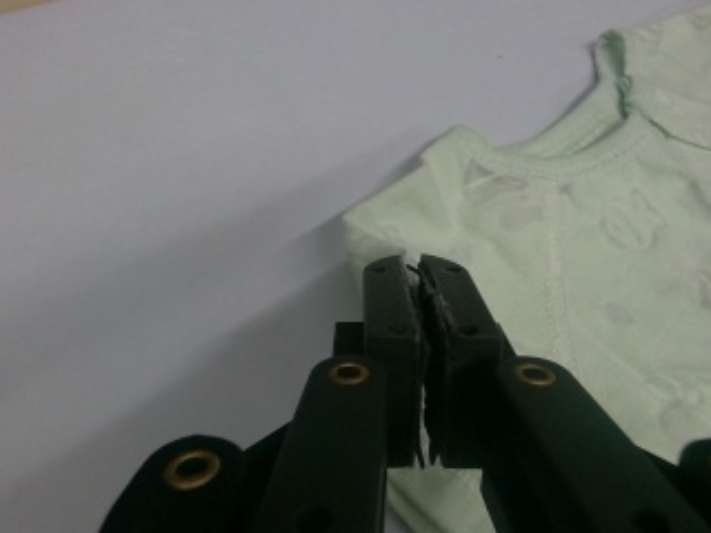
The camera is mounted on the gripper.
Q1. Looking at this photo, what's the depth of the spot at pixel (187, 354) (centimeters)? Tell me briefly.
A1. The spot at pixel (187, 354) sits 12.1 cm from the camera.

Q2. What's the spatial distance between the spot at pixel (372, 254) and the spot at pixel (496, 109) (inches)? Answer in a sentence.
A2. In the real scene, the spot at pixel (372, 254) and the spot at pixel (496, 109) are separated by 3.5 in, point to point.

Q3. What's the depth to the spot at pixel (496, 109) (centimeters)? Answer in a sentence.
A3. The distance between the lens and the spot at pixel (496, 109) is 18.3 cm.

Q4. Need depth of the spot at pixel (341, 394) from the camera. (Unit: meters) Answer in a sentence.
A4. The spot at pixel (341, 394) lies at roughly 0.067 m from the camera.

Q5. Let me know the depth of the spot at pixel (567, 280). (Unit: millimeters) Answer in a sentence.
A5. The distance between the lens and the spot at pixel (567, 280) is 142 mm.

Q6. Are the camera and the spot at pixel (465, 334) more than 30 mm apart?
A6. Yes.

